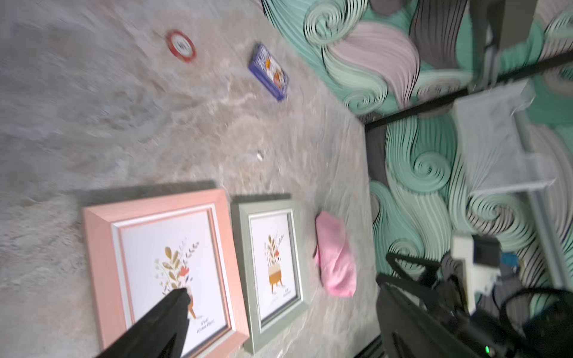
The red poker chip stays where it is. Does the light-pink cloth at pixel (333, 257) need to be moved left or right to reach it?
Left
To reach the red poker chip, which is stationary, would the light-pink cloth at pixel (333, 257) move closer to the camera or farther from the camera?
Closer
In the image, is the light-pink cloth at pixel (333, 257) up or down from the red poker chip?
Down
